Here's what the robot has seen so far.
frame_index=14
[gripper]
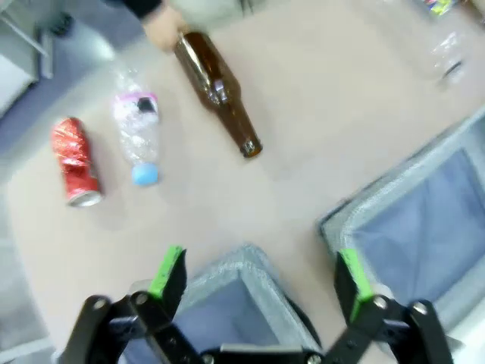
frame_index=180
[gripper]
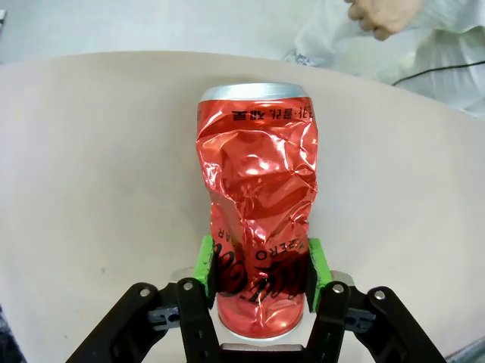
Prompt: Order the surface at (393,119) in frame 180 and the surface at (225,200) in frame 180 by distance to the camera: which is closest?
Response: The surface at (225,200) in frame 180

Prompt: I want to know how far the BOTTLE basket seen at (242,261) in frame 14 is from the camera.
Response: 219 millimeters

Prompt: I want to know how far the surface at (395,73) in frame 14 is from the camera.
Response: 340 millimeters

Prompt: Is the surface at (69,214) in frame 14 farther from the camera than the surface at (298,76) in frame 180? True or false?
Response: True

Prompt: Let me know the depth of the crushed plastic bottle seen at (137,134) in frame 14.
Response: 337 millimeters

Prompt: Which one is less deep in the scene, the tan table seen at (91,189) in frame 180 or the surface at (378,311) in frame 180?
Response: The surface at (378,311) in frame 180

